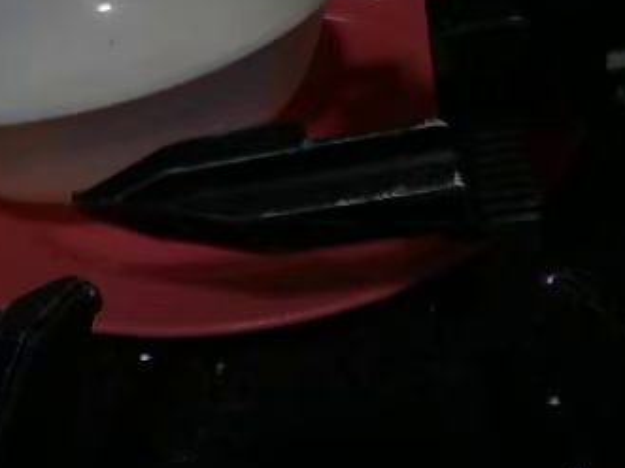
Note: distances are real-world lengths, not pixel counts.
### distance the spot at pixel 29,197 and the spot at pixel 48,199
0.5 cm

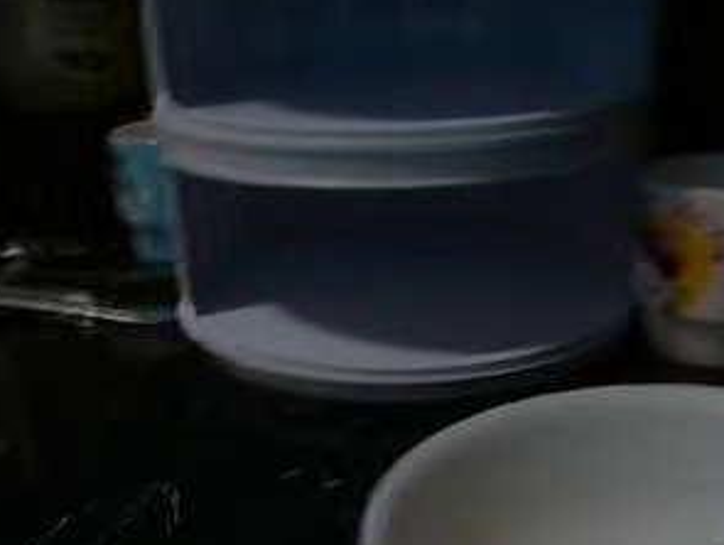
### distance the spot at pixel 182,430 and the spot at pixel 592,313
19.5 cm

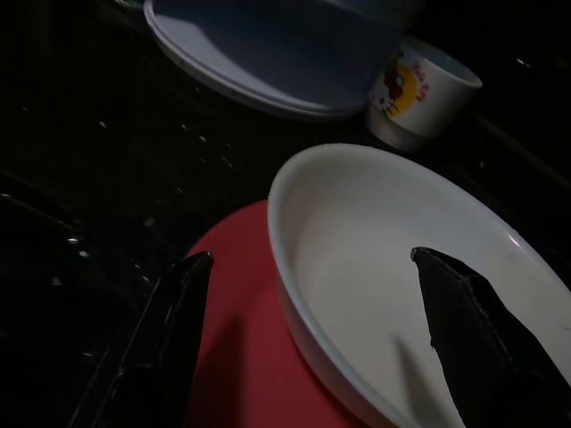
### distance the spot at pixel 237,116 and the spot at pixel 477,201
17.5 cm

